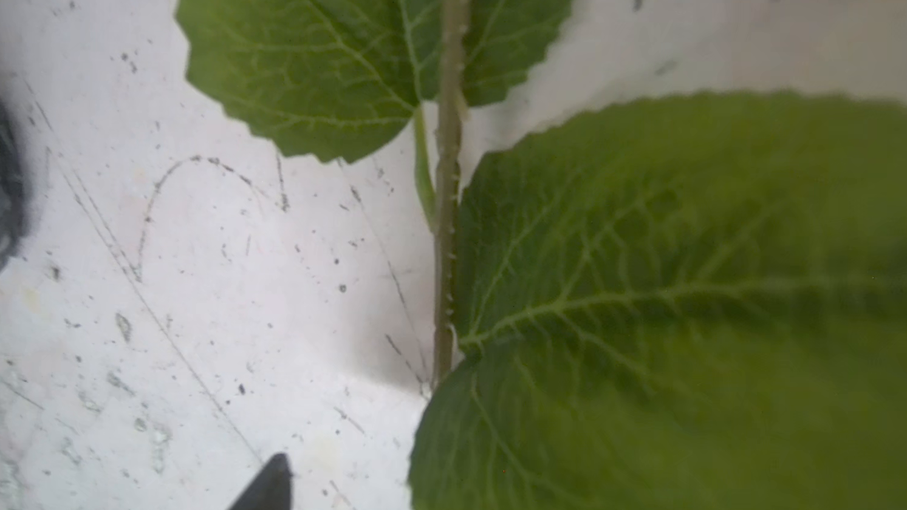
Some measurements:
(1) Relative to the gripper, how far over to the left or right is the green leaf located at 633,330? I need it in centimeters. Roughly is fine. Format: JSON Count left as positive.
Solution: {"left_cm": -3}
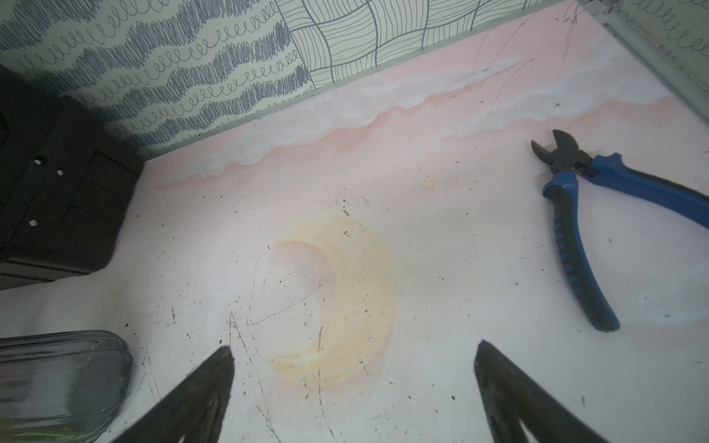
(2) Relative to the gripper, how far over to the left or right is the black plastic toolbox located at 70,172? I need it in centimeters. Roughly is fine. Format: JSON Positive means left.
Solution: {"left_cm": 36}
